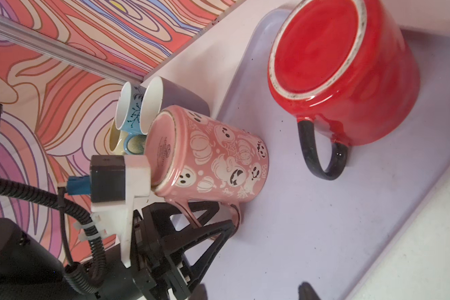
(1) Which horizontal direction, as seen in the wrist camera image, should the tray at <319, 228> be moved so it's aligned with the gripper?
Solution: left
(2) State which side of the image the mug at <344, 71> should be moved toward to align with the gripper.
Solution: left
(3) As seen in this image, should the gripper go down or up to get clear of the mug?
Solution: down
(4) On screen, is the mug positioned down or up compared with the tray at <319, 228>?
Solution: up
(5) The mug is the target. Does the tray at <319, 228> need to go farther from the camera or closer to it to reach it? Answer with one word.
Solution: closer
